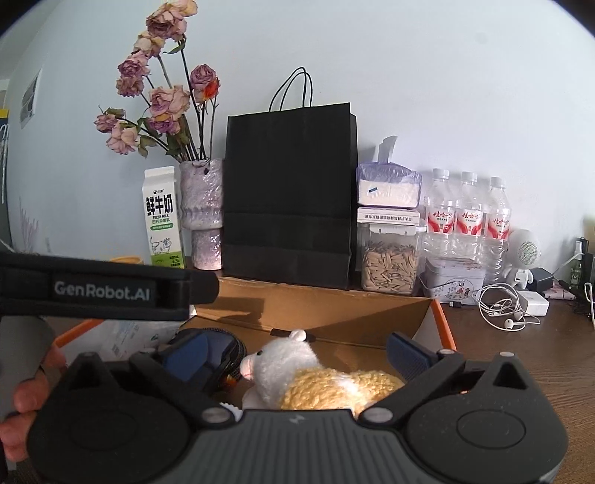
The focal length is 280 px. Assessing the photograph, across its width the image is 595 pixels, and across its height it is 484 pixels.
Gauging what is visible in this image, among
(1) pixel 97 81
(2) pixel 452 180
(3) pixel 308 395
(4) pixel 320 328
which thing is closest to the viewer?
(3) pixel 308 395

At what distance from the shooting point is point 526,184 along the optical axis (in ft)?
1.365

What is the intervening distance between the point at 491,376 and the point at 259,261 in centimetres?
49.4

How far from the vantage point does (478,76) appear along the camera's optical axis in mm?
381

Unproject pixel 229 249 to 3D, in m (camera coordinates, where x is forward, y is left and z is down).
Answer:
(0.553, 0.140, -0.039)

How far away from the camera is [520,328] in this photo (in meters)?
0.317

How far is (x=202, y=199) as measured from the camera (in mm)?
530

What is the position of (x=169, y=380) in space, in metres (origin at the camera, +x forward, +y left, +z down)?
(0.067, 0.036, 0.031)

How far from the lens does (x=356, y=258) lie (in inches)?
19.38

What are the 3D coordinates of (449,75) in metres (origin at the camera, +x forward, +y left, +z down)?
(0.403, -0.312, -0.401)

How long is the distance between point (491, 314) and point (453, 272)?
9.7 cm

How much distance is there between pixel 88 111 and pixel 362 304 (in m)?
1.198

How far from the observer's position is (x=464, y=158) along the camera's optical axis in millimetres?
452

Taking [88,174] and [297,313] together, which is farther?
[88,174]

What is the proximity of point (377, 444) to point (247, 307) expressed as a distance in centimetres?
31.8

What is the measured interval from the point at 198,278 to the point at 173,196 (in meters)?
0.462

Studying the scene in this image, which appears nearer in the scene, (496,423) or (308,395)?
(496,423)

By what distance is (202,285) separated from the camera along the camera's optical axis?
141mm

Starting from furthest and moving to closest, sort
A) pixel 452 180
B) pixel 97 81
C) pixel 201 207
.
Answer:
pixel 97 81
pixel 201 207
pixel 452 180

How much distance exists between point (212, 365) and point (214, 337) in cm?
4.9

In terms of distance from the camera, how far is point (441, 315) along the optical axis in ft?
0.770

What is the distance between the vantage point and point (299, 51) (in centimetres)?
47.9

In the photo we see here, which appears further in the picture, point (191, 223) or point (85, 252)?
point (85, 252)
